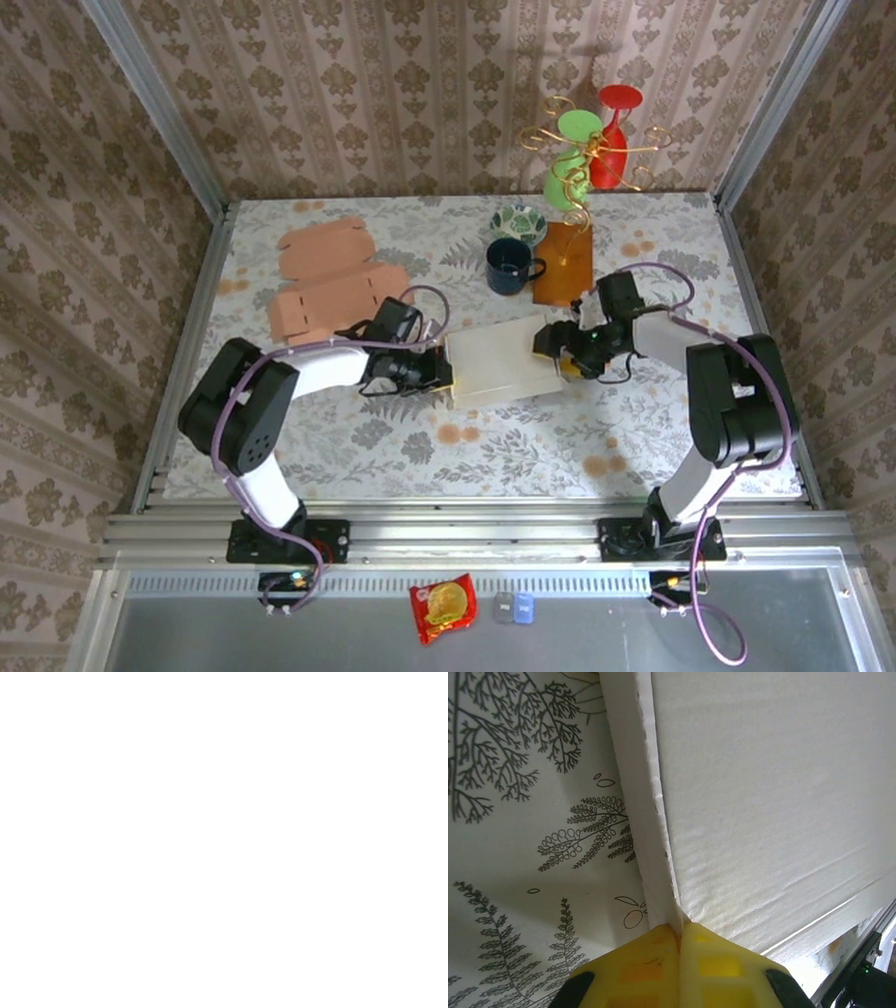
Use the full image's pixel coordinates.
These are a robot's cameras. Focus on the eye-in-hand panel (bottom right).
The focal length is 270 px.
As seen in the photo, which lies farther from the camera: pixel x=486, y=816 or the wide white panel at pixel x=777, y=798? wide white panel at pixel x=777, y=798
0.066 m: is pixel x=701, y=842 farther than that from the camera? yes
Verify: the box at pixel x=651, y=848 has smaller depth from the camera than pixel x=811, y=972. yes
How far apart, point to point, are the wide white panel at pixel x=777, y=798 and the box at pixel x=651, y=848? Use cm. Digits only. 7.5
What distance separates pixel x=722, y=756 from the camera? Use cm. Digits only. 11.1
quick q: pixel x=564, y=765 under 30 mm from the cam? no
